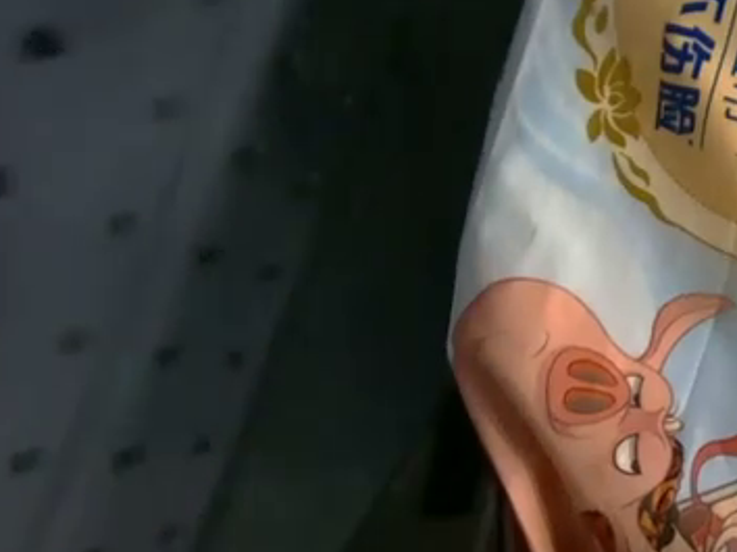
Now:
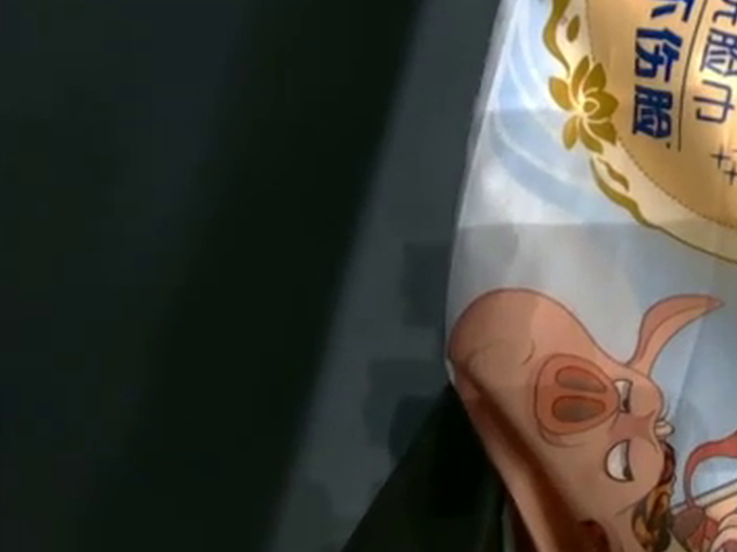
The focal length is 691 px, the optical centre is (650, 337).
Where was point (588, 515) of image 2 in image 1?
moved
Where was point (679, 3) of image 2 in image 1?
moved
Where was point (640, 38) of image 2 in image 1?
moved
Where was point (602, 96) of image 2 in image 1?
moved
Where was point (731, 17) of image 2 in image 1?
moved
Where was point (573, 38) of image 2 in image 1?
moved
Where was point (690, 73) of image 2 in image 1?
moved
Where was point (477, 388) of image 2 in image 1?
on the gripper
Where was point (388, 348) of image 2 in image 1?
out of view
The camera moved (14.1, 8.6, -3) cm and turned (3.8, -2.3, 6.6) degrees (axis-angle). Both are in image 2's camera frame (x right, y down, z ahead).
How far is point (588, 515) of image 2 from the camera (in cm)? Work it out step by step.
Same point in image 1: it moved, so can't triangulate
Depth ≈ 9.0 cm
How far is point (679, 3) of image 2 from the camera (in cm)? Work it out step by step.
Same point in image 1: it moved, so can't triangulate
Depth ≈ 8.6 cm
